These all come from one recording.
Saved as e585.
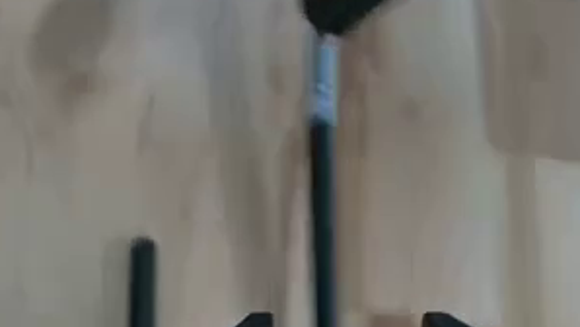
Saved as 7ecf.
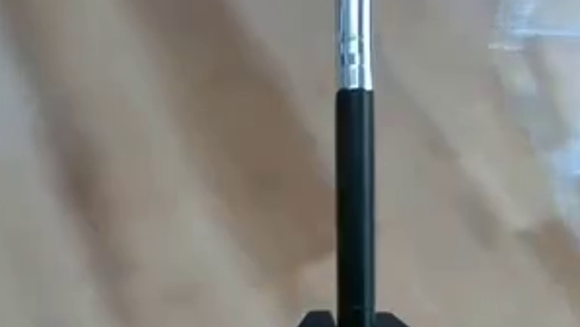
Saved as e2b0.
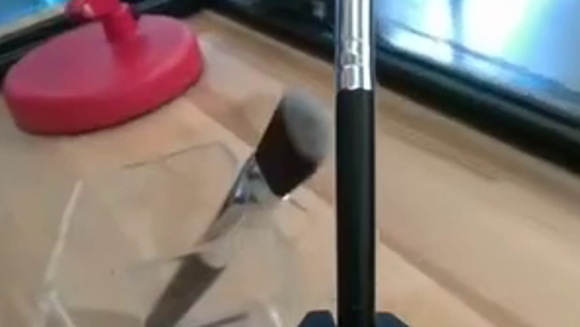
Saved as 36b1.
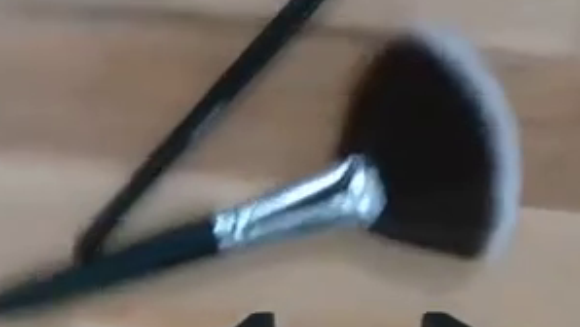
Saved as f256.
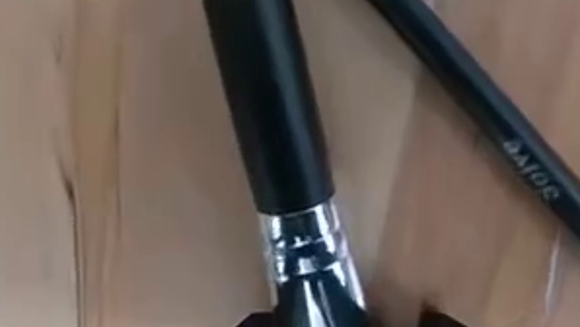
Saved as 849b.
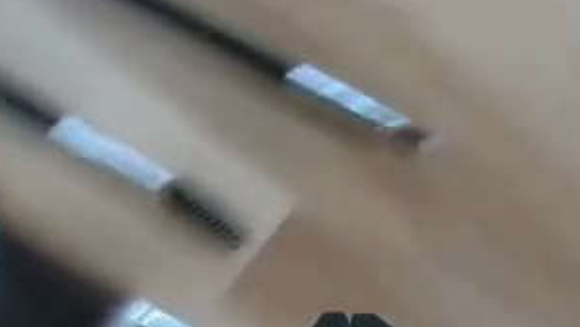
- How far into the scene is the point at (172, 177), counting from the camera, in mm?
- Roughly 163 millimeters
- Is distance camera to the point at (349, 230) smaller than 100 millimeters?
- No
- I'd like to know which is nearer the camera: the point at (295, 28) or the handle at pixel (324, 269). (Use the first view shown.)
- The handle at pixel (324, 269)
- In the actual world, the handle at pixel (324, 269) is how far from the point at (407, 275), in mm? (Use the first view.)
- Roughly 21 millimeters
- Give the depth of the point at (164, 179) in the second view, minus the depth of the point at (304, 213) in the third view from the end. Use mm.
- 41 millimeters
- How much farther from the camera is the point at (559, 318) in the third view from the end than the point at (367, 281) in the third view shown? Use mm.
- 105 millimeters
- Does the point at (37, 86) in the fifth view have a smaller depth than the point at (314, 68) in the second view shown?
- Yes
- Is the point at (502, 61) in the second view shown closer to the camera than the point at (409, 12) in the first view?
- No
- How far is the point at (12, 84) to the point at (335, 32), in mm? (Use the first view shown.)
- Roughly 74 millimeters
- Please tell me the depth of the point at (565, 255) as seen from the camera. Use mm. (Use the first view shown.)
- Roughly 166 millimeters
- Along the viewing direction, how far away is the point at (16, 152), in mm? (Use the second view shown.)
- Roughly 212 millimeters
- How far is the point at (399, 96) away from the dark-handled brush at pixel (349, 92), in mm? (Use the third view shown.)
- Roughly 305 millimeters
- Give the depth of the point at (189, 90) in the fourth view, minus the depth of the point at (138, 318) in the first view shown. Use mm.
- 37 millimeters
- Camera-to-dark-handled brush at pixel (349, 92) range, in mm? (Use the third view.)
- Roughly 97 millimeters
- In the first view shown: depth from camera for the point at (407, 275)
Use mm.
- Roughly 150 millimeters
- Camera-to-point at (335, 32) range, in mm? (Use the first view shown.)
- Roughly 149 millimeters
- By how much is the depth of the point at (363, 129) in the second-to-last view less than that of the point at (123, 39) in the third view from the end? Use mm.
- 66 millimeters
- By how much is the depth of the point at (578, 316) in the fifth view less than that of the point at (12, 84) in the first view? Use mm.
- 46 millimeters
